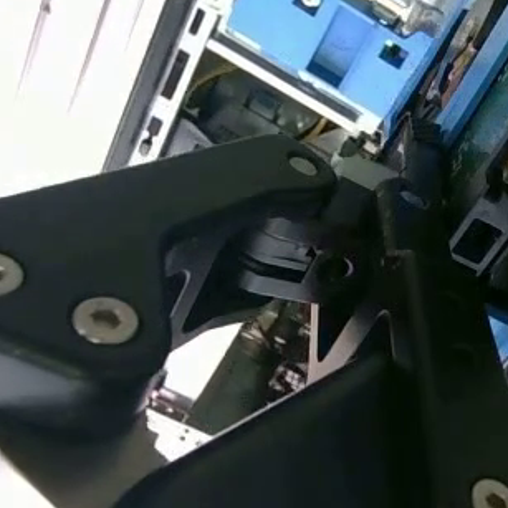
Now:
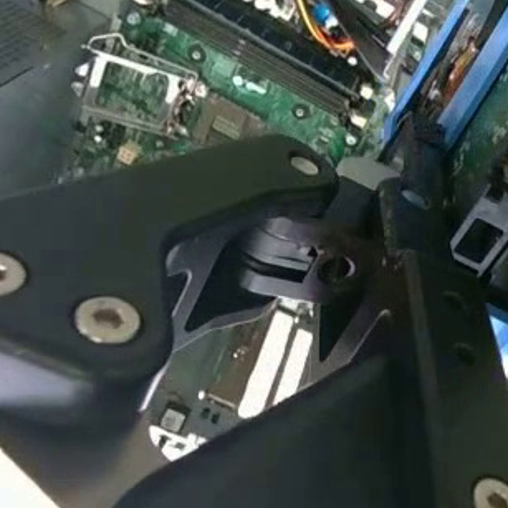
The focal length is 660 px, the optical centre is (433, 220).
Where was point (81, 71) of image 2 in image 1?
hidden
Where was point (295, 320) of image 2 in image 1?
hidden
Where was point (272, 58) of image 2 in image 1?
hidden
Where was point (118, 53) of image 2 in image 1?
hidden
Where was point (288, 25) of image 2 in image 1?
hidden
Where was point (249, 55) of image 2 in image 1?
hidden
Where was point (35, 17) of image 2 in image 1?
hidden
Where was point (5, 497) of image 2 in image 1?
on the gripper
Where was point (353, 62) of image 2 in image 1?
out of view
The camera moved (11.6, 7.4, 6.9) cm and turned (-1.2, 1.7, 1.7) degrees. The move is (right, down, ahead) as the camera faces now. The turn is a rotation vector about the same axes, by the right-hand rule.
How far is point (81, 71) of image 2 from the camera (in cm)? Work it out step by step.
In image 1: hidden, so can't triangulate
Depth ≈ 40.3 cm
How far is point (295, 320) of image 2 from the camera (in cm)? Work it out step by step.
In image 1: hidden, so can't triangulate
Depth ≈ 53.6 cm
